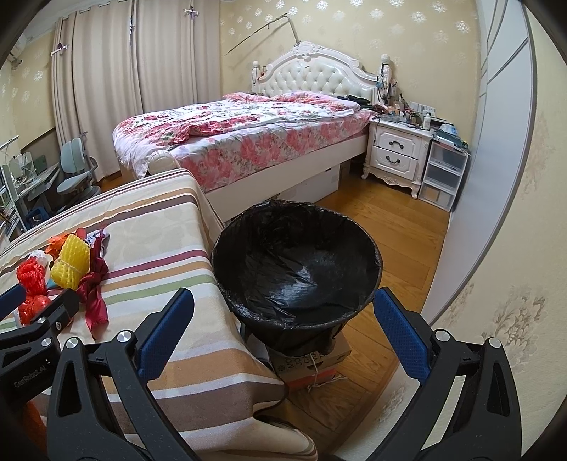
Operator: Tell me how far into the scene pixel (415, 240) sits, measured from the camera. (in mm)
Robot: 1184 mm
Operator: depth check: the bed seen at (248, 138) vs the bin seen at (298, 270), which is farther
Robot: the bed
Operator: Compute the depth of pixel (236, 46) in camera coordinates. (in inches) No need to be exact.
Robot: 93 in
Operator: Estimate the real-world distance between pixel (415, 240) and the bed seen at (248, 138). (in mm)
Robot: 1116 mm
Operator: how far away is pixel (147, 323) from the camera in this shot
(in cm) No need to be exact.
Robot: 7 cm
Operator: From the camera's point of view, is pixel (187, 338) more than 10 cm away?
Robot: yes
